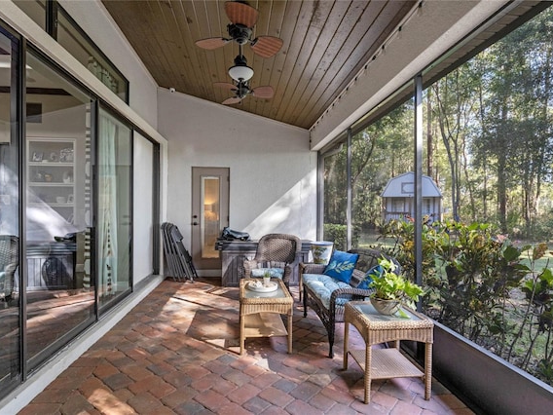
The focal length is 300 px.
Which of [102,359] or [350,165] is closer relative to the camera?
[102,359]

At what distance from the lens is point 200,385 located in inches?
86.9

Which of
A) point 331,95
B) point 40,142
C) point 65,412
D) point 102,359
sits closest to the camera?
point 65,412

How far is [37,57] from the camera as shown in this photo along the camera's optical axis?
6.95 feet

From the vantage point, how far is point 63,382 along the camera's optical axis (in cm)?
221

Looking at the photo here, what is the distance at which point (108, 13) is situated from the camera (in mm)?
3282

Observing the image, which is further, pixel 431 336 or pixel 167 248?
pixel 167 248

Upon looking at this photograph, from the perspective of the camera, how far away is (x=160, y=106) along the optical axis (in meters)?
5.58

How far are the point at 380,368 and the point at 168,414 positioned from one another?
58.0 inches

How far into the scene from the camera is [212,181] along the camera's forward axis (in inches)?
229

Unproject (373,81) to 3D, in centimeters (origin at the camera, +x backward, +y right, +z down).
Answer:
(-317, 101, -132)

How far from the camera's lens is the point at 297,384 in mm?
2250

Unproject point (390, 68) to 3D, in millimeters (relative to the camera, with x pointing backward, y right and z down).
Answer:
(-2783, 1047, -1273)

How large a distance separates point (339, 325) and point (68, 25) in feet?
13.0

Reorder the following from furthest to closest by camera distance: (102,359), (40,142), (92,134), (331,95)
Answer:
(331,95) > (40,142) > (92,134) > (102,359)

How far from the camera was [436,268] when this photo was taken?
256 centimetres

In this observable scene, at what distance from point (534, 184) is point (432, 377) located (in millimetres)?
1636

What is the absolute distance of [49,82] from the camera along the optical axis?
254cm

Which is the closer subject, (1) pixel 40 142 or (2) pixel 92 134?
(2) pixel 92 134

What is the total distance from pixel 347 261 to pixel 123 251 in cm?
284

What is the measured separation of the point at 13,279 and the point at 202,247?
3.78 meters

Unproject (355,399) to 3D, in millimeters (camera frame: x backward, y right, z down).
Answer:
(-2076, 543, 1319)

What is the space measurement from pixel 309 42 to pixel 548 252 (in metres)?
2.68
